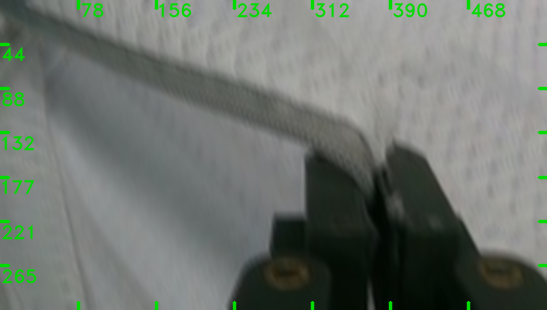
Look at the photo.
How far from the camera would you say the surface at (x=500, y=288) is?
around 66 millimetres
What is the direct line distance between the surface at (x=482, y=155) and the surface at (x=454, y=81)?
around 25 millimetres
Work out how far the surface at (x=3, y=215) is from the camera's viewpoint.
around 160 millimetres
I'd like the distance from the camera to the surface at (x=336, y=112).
around 96 millimetres
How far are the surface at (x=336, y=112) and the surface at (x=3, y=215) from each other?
around 110 millimetres
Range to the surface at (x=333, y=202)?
around 86 millimetres
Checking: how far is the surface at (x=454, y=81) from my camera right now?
around 163 millimetres
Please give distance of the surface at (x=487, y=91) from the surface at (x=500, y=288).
around 107 millimetres
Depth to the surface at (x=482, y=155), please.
around 152 millimetres
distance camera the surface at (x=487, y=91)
around 160 millimetres
